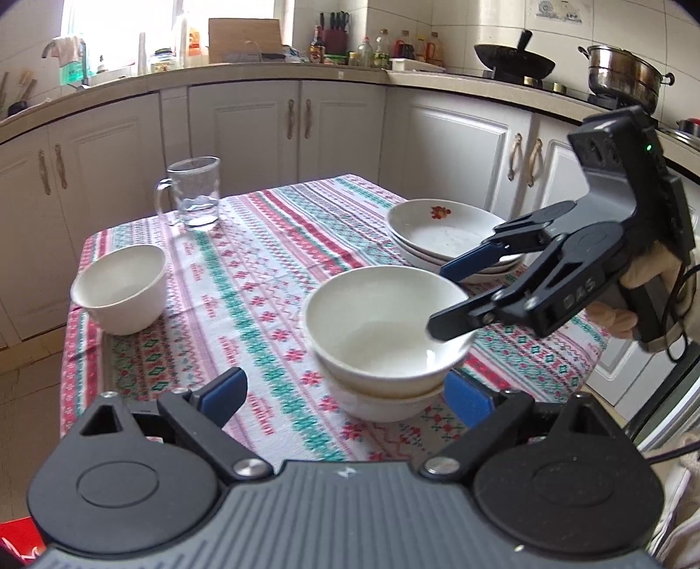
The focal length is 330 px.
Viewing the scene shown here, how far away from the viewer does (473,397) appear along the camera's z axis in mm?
116

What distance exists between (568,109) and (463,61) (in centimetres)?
93.0

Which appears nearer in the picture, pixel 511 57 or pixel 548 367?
pixel 548 367

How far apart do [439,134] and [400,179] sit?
0.276 m

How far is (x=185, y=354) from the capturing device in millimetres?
258

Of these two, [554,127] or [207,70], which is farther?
[207,70]

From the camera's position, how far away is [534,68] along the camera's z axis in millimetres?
763

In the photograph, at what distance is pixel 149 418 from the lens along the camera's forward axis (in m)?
0.081

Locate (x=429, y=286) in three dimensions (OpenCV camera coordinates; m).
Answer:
(0.062, -0.007, 0.241)

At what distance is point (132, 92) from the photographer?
0.624m

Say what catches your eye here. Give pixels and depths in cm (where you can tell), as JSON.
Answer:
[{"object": "single white bowl", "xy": [120, 287], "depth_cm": 29.2}, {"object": "glass mug", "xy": [197, 193]}, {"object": "patterned tablecloth", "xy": [245, 272], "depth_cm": 36.7}]

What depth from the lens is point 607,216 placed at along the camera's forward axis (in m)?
0.151

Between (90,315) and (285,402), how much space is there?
195 mm

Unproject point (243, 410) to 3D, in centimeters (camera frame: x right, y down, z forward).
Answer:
(-7.6, 8.5, 22.1)

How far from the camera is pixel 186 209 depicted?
0.427 m

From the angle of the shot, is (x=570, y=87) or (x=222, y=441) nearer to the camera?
(x=222, y=441)

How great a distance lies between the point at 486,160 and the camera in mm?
867

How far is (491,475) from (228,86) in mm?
1085
